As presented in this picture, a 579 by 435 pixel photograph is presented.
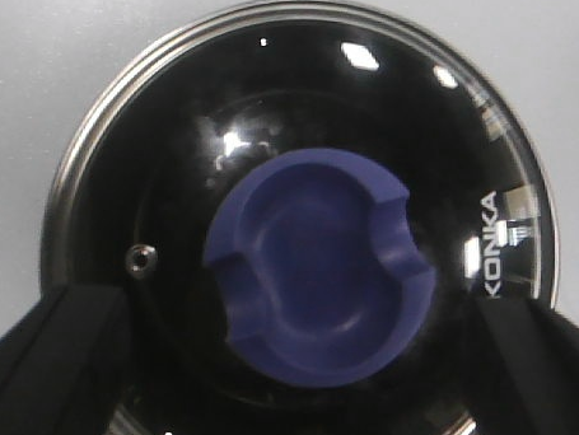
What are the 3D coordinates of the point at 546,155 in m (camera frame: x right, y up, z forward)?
(0.127, 0.030, 0.306)

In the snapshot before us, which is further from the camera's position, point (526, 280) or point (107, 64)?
point (107, 64)

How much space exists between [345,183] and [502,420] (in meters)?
0.082

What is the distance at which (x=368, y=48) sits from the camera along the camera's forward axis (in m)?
0.214

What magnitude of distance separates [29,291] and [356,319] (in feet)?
0.620

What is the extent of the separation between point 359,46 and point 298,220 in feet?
0.267

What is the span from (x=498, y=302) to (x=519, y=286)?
125 mm

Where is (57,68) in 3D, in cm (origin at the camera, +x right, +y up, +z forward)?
(-10.9, 7.0, 29.4)

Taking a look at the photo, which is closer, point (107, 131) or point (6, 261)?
point (107, 131)

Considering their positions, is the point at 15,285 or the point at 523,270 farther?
the point at 15,285

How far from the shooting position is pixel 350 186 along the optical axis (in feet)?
0.526

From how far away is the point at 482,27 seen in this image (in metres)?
0.304

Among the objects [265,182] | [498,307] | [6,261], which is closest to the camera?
[498,307]

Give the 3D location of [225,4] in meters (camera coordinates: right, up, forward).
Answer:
(-0.031, 0.102, 0.297)

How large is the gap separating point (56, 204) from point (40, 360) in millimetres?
125

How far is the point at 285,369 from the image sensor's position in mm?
159

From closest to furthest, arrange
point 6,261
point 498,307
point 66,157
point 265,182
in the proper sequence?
1. point 498,307
2. point 265,182
3. point 66,157
4. point 6,261

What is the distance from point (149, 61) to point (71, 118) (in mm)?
102

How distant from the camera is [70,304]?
0.101 meters

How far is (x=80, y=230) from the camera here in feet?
0.684

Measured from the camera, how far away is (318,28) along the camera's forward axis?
0.696 feet

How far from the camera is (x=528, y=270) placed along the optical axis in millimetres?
219

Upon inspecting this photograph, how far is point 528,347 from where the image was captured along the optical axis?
0.307 feet
